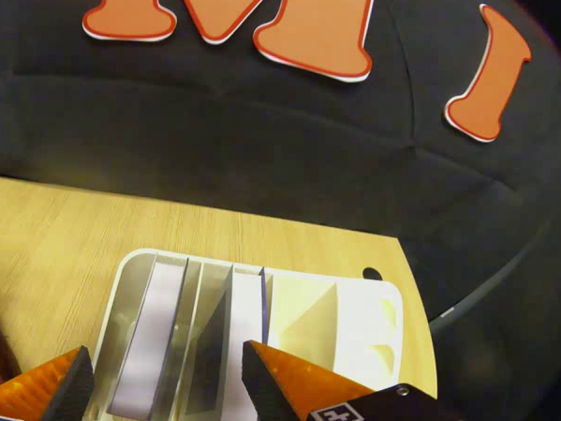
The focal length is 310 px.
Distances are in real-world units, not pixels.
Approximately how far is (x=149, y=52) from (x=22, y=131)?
283mm

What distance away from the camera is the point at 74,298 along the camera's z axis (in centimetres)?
35.0

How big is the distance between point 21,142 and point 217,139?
349mm

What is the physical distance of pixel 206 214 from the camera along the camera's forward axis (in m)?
0.570

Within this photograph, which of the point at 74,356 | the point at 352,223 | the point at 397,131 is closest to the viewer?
the point at 74,356

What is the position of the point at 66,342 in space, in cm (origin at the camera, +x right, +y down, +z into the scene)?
(-26.6, 20.0, 29.5)

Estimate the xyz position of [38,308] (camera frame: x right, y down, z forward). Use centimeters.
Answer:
(-32.7, 15.8, 31.1)

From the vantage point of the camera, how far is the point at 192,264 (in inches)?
10.56

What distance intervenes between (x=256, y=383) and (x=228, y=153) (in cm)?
41.2

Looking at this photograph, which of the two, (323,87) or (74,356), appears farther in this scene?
(323,87)

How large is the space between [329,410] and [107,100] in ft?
1.530

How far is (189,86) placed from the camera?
0.379 metres

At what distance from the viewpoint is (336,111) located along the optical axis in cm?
42.6

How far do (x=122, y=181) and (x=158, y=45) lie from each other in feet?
0.990

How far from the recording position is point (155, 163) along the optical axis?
1.602 ft

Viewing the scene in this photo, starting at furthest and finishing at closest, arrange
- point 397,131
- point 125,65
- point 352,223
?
point 352,223 → point 397,131 → point 125,65

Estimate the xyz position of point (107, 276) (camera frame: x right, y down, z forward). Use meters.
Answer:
(-0.257, 0.112, 0.401)

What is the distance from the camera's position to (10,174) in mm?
426

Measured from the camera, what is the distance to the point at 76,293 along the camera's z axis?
35.8cm

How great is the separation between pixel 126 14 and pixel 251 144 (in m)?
0.278

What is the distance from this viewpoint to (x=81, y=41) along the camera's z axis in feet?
0.936

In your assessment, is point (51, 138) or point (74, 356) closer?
point (74, 356)

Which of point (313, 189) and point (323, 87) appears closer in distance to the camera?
point (323, 87)
